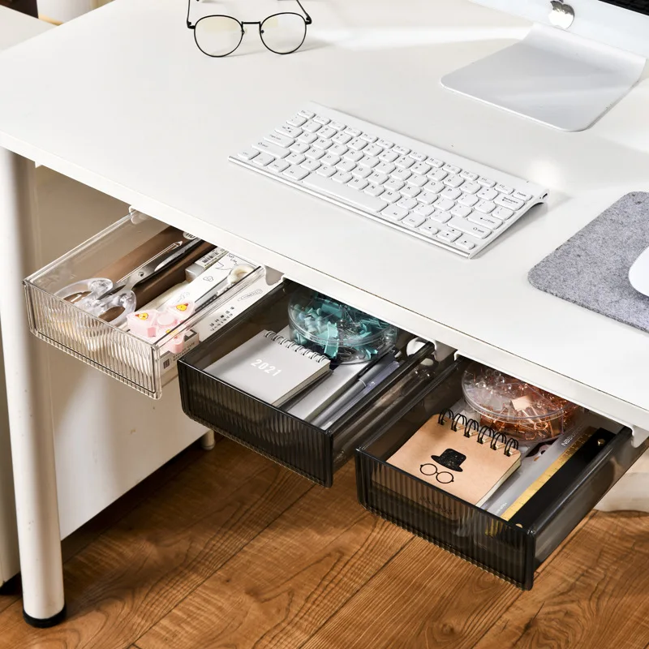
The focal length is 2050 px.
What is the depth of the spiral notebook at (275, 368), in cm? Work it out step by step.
Edge pixels: (205, 370), (329, 361)
Actual size: about 12.4 cm
Size in pixels = sqrt((329 - 205)^2 + (370 - 361)^2) = 124 px
Depth = focal length * actual size / size in pixels = 2050 * 12.4 / 124 = 205.0 cm
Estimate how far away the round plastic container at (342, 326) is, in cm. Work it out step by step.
Edge pixels: (289, 302), (392, 347)
Actual size: about 11.5 cm
Size in pixels = sqrt((392 - 289)^2 + (347 - 302)^2) = 112 px
Depth = focal length * actual size / size in pixels = 2050 * 11.5 / 112 = 210.5 cm
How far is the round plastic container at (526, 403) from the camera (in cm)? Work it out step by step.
Edge pixels: (462, 377), (570, 423)
Actual size: about 11.6 cm
Size in pixels = sqrt((570 - 462)^2 + (423 - 377)^2) = 117 px
Depth = focal length * actual size / size in pixels = 2050 * 11.6 / 117 = 203.2 cm
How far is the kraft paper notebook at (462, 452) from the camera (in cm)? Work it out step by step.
Edge pixels: (415, 432), (508, 477)
Actual size: about 10.0 cm
Size in pixels = sqrt((508 - 415)^2 + (477 - 432)^2) = 103 px
Depth = focal length * actual size / size in pixels = 2050 * 10.0 / 103 = 199.0 cm
